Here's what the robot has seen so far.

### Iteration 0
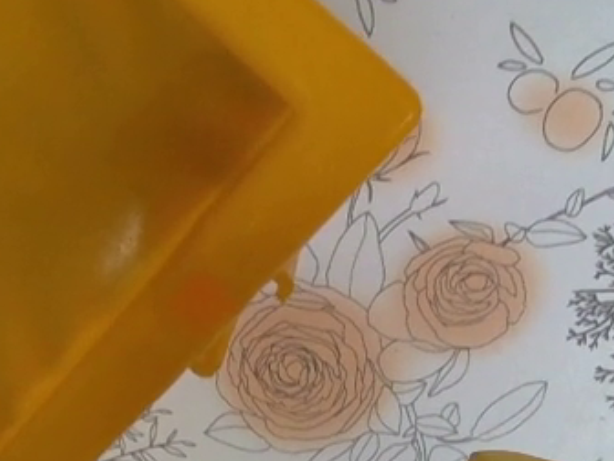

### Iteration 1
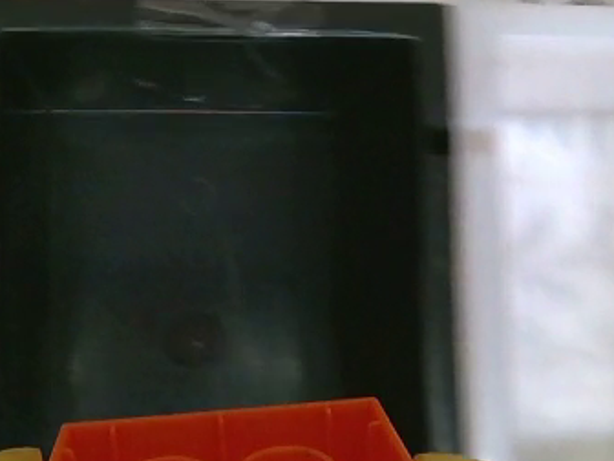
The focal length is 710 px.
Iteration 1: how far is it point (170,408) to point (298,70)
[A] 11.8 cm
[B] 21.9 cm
[A]
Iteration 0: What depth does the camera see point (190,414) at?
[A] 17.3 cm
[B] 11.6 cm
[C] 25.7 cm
[A]

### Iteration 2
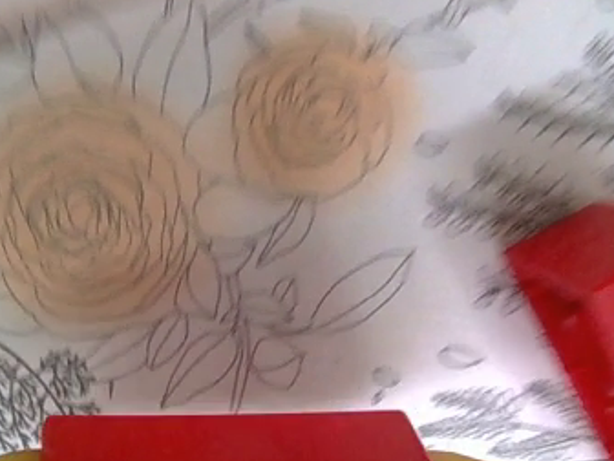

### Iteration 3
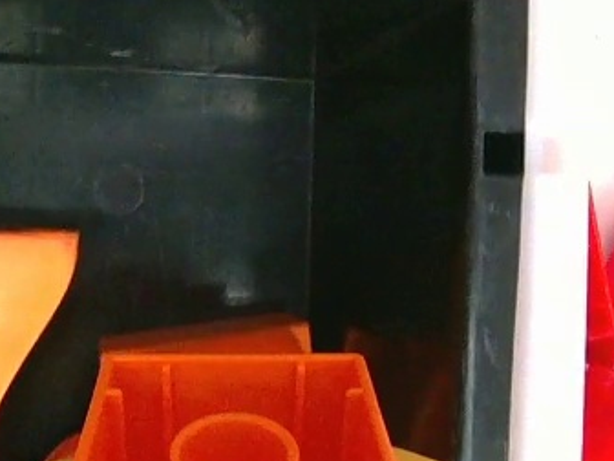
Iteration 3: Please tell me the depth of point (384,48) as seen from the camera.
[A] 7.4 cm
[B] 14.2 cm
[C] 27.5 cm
[B]
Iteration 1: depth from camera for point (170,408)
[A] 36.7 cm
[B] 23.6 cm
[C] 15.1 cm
[B]
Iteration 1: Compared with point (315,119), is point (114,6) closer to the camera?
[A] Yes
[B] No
[A]
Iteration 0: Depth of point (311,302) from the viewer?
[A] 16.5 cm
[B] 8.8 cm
[A]
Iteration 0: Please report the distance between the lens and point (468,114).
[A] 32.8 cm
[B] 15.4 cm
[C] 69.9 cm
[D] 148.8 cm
[B]
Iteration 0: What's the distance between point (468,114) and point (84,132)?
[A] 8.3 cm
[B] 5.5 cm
[A]
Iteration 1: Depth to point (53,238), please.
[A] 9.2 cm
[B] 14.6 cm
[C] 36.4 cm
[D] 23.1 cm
[D]
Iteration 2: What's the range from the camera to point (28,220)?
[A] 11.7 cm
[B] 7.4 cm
[A]
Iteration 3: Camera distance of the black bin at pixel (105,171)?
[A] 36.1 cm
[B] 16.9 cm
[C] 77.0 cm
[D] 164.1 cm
[B]
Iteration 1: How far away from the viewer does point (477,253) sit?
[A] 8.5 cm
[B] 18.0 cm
[B]
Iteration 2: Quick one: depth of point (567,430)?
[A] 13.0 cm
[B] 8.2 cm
[A]
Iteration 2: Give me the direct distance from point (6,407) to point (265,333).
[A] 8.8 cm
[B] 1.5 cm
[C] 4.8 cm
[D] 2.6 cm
[C]
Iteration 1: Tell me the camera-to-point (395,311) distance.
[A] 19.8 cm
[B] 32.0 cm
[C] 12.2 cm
[A]
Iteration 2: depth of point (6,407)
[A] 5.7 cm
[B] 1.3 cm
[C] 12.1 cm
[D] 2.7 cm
[C]
